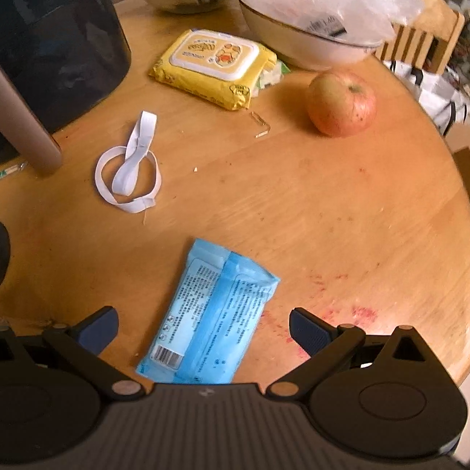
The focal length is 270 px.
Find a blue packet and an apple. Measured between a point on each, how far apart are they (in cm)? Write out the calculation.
Blue packet: pixel (201, 343), depth ≈ 19.6 cm
Apple: pixel (340, 102), depth ≈ 19.4 cm
Gap across the image ≈ 23.6 cm
Depth gap = 19.6 - 19.4 = 0.2 cm
Straight-line distance = √(gap across the image² + depth gap²) = √(23.6² + 0.2²) = 23.6 cm
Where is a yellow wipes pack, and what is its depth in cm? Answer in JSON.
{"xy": [219, 68], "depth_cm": 22.9}
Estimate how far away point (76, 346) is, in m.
0.073
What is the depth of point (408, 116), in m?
0.259
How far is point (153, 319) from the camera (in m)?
0.217
